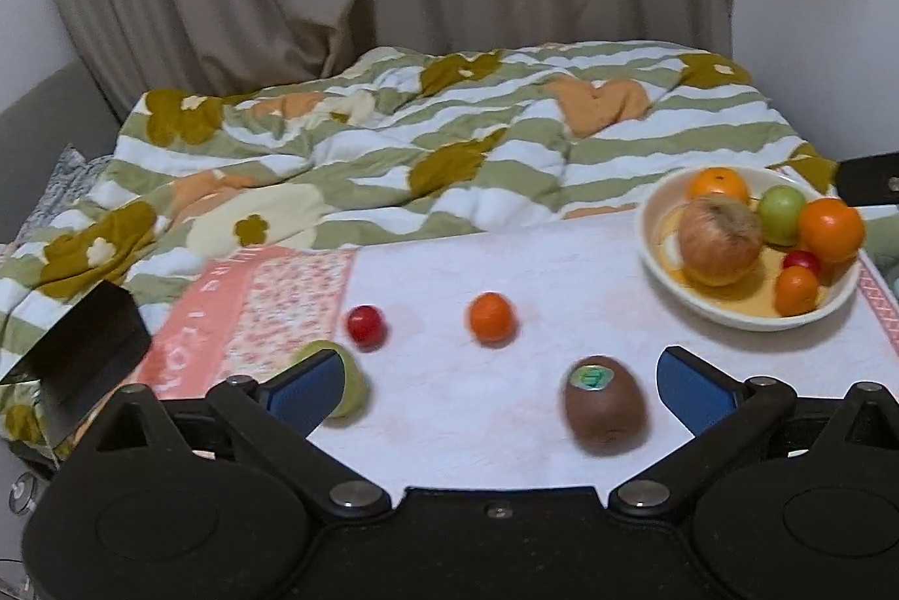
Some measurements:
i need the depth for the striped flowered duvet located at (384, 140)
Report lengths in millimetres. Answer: 954 mm
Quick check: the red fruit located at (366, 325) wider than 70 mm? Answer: no
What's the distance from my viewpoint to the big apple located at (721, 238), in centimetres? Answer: 32.2 cm
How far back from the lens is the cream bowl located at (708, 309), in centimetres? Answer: 31.3 cm
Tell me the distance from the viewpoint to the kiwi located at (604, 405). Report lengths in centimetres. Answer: 26.9 cm
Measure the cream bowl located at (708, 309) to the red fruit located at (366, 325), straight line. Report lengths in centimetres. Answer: 25.2 cm
